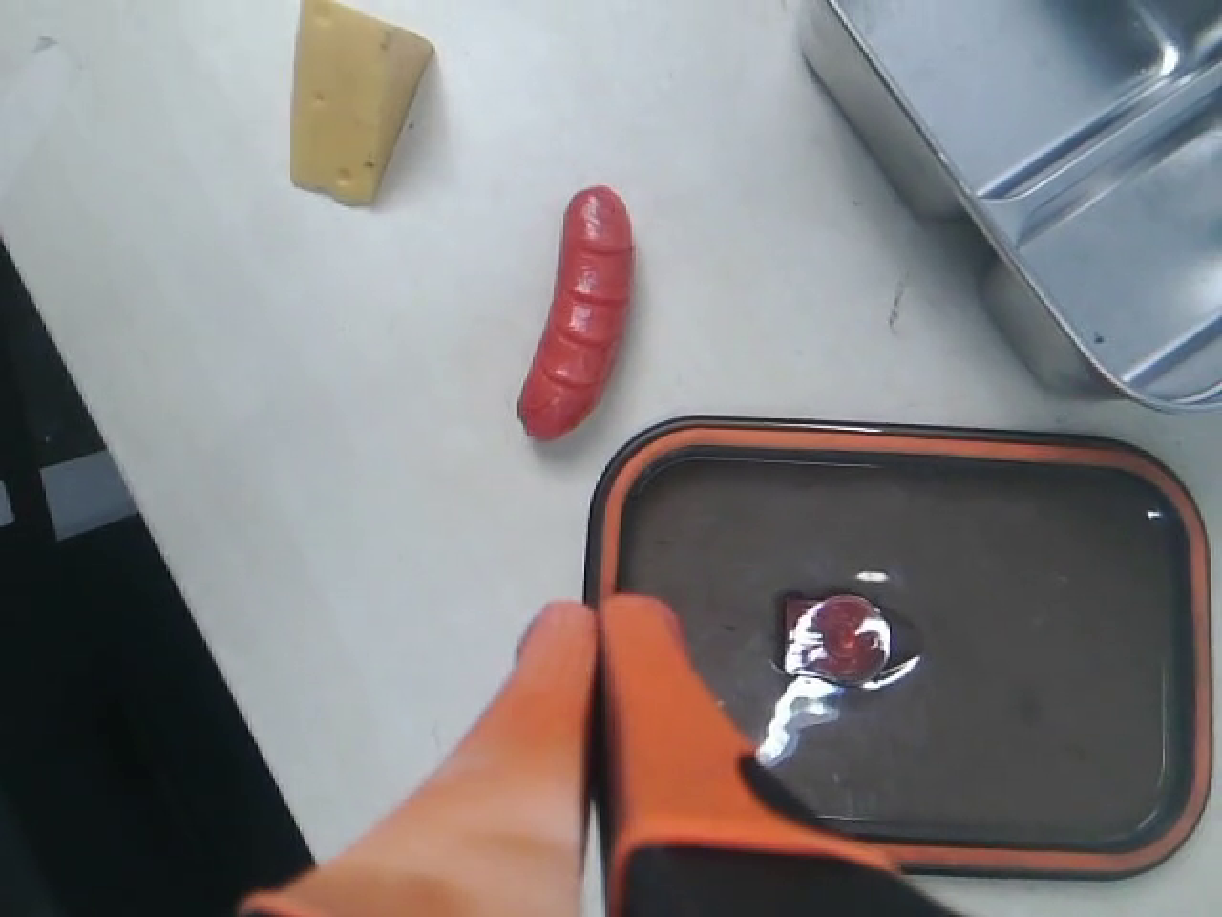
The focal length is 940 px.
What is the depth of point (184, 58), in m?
0.37
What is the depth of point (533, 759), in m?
0.08
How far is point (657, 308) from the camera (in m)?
0.36
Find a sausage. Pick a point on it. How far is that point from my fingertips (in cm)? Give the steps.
Where the fingertips would meet: pixel (604, 670), depth ≈ 12.0 cm
Sausage: pixel (587, 319), depth ≈ 33.2 cm
Ahead = object depth - fingertip depth = 33.2 - 12.0 = 21.2 cm
Right of the fingertips ≈ -0.7 cm
Down from the fingertips ≈ -6.7 cm
Total distance = sqrt(ahead^2 + right^2 + down^2) = sqrt(21.2^2 + (-0.7)^2 + (-6.7)^2) = 22.2 cm
